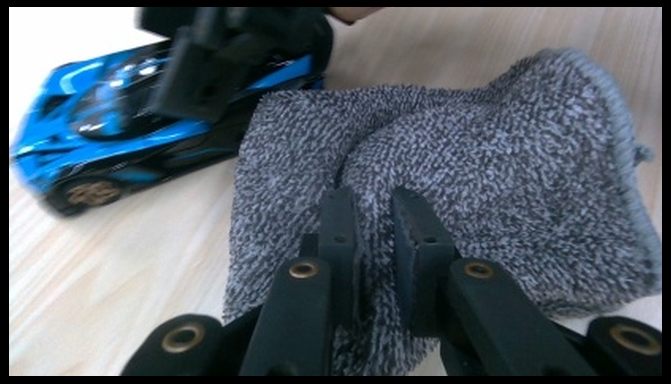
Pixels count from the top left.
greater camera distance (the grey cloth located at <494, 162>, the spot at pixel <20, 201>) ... The spot at pixel <20, 201>.
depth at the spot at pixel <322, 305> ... 57mm.
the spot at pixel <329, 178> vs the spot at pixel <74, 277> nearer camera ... The spot at pixel <329, 178>.
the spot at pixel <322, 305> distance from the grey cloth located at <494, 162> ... 61mm.
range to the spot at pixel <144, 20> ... 147mm.
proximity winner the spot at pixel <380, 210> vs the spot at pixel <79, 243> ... The spot at pixel <380, 210>.
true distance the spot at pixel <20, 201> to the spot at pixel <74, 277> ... 53mm.
